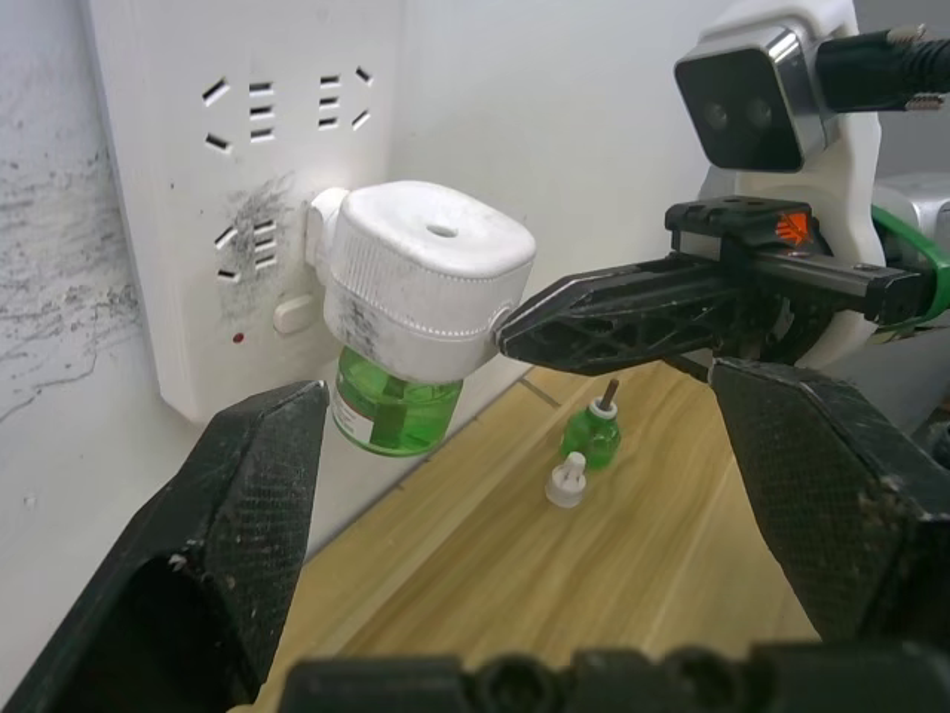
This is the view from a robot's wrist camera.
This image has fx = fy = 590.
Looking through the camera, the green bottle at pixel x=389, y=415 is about 17.6 cm away.
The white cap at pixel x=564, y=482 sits 44.2 cm from the camera.
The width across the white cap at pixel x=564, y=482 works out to 2.8 cm.
